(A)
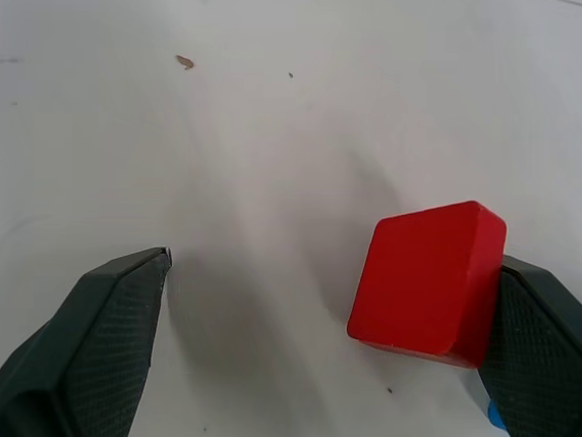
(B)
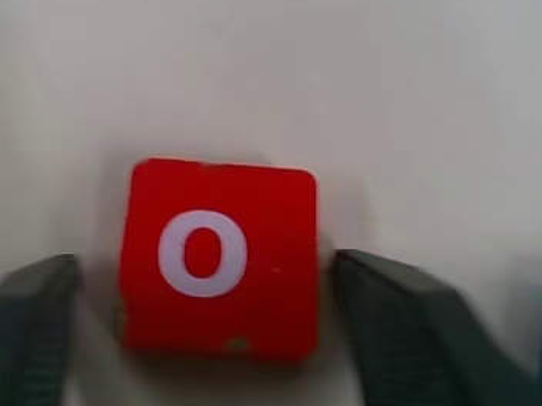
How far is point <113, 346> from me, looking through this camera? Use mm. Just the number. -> 104
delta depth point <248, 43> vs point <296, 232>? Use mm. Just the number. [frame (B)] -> 30
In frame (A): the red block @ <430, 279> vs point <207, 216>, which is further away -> point <207, 216>
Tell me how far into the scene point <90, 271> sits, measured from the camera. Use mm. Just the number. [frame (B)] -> 107
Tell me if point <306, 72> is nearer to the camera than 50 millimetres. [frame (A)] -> No
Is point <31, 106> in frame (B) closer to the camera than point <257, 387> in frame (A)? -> No
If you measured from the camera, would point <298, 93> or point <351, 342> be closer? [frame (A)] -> point <351, 342>
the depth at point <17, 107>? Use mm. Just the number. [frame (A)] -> 108
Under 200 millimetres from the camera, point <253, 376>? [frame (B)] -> Yes
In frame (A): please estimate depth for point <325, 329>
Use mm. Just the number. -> 101
